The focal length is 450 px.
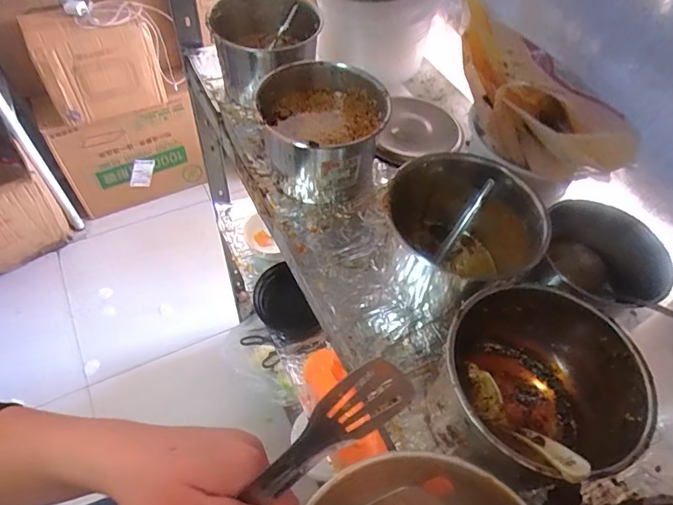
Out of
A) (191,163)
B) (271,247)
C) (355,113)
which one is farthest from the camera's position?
(191,163)

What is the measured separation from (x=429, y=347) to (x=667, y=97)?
0.350 meters

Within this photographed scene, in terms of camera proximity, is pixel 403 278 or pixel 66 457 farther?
pixel 403 278

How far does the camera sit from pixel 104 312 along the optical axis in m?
1.513

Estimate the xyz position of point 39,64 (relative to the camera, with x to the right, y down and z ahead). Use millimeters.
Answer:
(-812, -511, 1254)

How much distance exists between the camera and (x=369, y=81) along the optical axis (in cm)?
55.8

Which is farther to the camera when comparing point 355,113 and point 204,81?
point 204,81

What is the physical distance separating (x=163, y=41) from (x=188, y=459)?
1491 mm

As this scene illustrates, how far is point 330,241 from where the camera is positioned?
0.528m

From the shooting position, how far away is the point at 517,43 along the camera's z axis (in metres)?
0.371

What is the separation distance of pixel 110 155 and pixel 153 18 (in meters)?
0.490

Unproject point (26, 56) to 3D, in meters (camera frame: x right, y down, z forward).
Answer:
(-0.840, -0.528, 1.244)

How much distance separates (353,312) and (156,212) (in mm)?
1524

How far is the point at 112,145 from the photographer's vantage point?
1.551 m

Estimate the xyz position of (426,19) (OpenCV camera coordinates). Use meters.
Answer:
(0.128, -0.331, 0.664)

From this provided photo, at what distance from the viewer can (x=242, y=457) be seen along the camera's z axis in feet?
0.901

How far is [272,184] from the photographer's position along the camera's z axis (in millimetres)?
570

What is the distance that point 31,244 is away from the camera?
4.916 ft

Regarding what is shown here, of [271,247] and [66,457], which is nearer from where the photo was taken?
[66,457]

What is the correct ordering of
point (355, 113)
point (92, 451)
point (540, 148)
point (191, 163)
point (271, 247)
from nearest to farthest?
point (92, 451) < point (540, 148) < point (355, 113) < point (271, 247) < point (191, 163)

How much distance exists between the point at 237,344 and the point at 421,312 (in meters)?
0.797

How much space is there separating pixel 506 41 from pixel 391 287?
252mm

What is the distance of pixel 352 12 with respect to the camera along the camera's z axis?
0.640 meters
